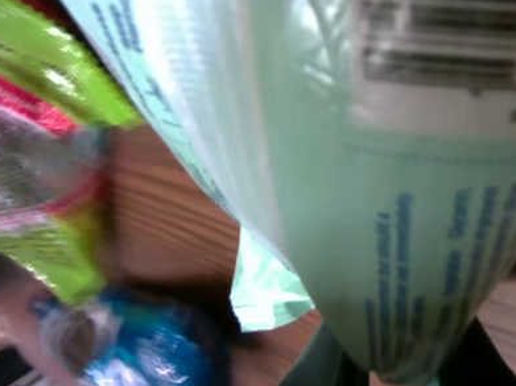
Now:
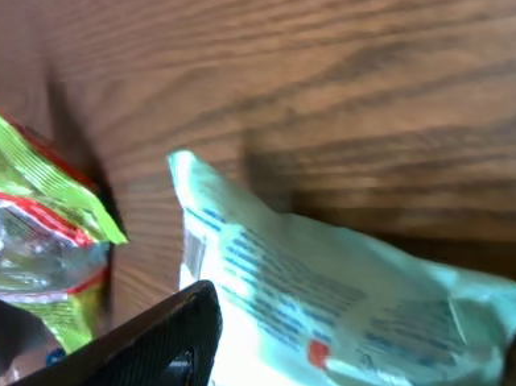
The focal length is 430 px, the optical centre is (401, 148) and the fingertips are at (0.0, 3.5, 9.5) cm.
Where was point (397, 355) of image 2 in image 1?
out of view
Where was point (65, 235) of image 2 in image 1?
[15, 111]
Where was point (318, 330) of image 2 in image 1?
out of view
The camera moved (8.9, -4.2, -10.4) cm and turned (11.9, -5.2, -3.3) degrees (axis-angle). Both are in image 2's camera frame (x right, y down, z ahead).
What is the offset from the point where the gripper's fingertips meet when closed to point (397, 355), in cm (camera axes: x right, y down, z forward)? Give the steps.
Match in image 1: out of view, so can't triangulate
Depth ≈ 10.7 cm
Right of the camera = (x - centre x) · depth / focal length = (397 - 401) · 10.7 / 430 = -0.1 cm
Down from the camera = (y - centre y) · depth / focal length = (355 - 148) · 10.7 / 430 = 5.2 cm
Offset = (right, down, depth) - fingertips = (-0.1, 5.2, 10.7) - (0.0, 3.5, 9.5) = (-0.1, 1.7, 1.2) cm
Would closing now pinch that exact spot? no
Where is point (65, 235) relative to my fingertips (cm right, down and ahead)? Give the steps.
Match in image 1: (15, 111)
Lens distortion: small
Corrected for the turn = (15, 111) rotated by (-11.9, 5.2, 3.3) degrees = (81, 181)
Disparity in y = 181 - 235 = -54 px
Pixels from centre = 181 - 148 = 33 px
Depth = (focal length · move down - pixels from centre · move ahead) / disparity = (430 · (-4.2) - 33 · (-10.4)) / (-54) = (-1806 - (-343.2)) / (-54) = -1462.8 / (-54) = 27.1 cm
Right of the camera ≈ -21.5 cm
Down from the camera ≈ 5.6 cm
Offset = (right, down, depth) - fingertips = (-21.5, 5.6, 27.1) - (0.0, 3.5, 9.5) = (-21.5, 2.1, 17.6) cm
Would closing now pinch that exact spot? no
